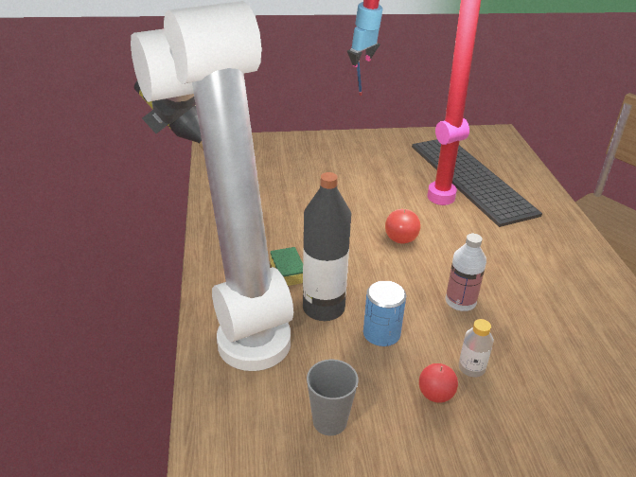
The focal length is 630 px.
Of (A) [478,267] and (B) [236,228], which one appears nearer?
(B) [236,228]

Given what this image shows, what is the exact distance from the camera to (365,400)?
1.102m

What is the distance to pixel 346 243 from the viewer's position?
46.03 inches

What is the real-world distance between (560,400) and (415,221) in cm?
50.5

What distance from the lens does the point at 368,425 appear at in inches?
41.77

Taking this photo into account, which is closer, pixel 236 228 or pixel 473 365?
pixel 236 228

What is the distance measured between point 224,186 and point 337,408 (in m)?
0.394

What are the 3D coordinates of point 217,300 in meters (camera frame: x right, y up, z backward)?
(-0.181, -0.111, -1.129)

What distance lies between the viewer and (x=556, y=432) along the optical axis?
1056 millimetres

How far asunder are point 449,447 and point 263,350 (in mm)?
364

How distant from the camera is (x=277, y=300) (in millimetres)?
1107

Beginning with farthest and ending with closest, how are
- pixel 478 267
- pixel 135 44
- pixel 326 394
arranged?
pixel 478 267 > pixel 326 394 > pixel 135 44

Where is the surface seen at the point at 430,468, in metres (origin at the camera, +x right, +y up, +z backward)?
(0.179, -0.367, -0.998)

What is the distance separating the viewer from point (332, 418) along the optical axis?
1006 millimetres

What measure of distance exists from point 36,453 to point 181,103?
1.337 meters

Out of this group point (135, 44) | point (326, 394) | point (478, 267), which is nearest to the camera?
point (135, 44)

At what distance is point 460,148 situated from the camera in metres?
1.823

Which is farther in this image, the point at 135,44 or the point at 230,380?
the point at 230,380

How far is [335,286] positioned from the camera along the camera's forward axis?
1.210 meters

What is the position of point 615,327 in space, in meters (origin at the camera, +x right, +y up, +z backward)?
(0.604, -0.182, -1.263)

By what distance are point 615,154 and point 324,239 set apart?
148.9 cm

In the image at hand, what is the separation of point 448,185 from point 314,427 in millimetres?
776

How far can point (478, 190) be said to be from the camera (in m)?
1.640
